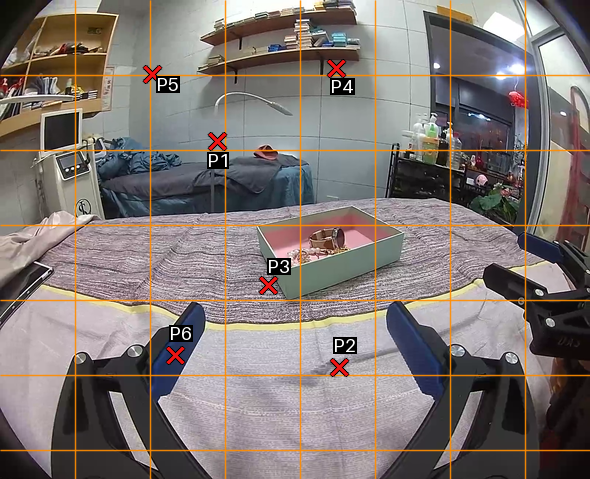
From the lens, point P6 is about 7.3 centimeters away.
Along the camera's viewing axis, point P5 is 161.2 centimeters out.
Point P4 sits 118.9 centimeters from the camera.
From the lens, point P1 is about 169.3 centimeters away.
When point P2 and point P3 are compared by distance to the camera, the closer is point P2.
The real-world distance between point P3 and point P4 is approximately 151.9 centimeters.
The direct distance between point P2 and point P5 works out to 285.4 centimeters.
